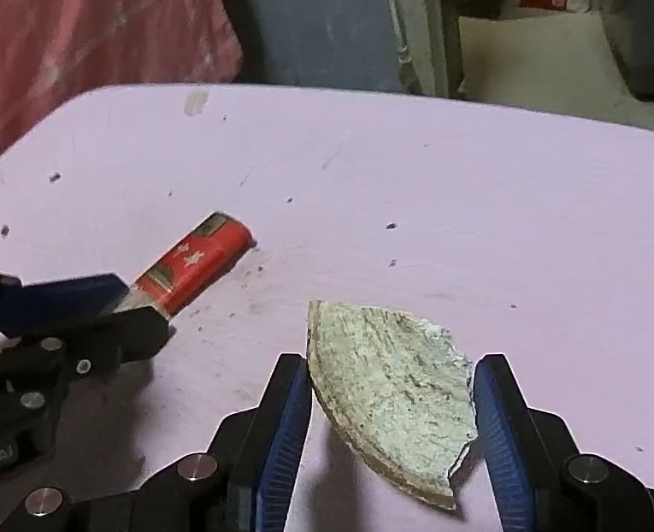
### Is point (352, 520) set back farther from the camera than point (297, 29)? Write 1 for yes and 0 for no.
0

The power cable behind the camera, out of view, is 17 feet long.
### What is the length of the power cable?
17 feet

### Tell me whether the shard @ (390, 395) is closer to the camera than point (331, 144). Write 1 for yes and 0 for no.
1

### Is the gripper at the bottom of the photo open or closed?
Partly open, with a piece between its jaws

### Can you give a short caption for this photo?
A pale, rough-edged fragment sits between two gripper jaws above a pinkish tabletop, with a red object held by another gripper at the left.

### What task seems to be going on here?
A gripper seems to be picking up or placing a broken, wedge-shaped piece on a table.

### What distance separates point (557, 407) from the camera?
around 13 centimetres

